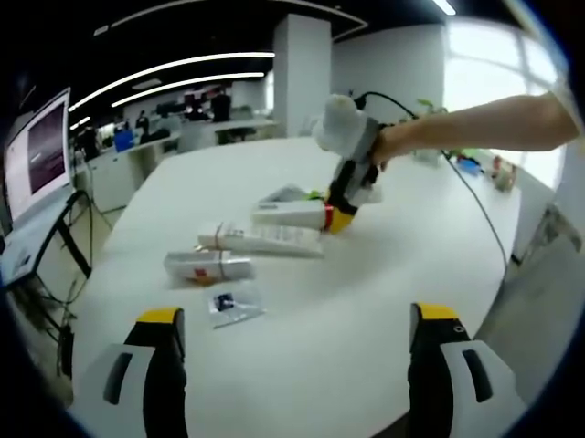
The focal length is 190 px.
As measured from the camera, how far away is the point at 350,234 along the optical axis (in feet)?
1.073

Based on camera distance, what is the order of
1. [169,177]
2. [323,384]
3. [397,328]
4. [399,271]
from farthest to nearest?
[169,177] → [399,271] → [397,328] → [323,384]

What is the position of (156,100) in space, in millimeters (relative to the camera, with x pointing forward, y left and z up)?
(3152, 3421, 2880)

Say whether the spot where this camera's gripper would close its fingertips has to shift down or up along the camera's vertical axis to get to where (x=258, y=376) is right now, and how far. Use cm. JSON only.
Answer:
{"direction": "down", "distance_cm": 9.7}

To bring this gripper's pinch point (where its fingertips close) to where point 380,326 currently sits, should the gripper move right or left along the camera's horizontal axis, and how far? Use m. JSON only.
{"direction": "right", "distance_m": 0.096}

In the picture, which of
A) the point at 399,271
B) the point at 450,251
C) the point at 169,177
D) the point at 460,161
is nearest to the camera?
the point at 399,271

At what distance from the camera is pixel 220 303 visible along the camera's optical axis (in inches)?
8.02

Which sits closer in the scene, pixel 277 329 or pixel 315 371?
pixel 315 371

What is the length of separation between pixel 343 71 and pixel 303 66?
3.455ft

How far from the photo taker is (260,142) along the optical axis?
1013 millimetres

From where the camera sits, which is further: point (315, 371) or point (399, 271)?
point (399, 271)

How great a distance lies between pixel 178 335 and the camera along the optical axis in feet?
0.230

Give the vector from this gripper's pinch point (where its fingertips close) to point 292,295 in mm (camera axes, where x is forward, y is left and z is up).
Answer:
(99, 4, -42)

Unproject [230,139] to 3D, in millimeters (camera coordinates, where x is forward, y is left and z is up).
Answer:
(2971, 1122, 1349)

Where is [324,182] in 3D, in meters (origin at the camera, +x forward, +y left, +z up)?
(0.521, -0.072, 0.100)

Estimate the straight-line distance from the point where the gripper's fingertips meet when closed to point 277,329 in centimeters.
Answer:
9.1

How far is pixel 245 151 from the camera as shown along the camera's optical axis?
847 mm

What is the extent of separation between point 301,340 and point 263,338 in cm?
3.9

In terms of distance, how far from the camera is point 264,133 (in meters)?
3.047

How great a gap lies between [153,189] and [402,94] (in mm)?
2951

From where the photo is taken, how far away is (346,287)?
23.2 cm

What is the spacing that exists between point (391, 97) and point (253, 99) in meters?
3.436

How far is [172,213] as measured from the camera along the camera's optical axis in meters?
0.375

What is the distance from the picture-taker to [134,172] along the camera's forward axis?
176.7 cm

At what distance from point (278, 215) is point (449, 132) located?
28.8 centimetres

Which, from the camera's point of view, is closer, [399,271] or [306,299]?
[306,299]

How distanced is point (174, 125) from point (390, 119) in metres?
3.337
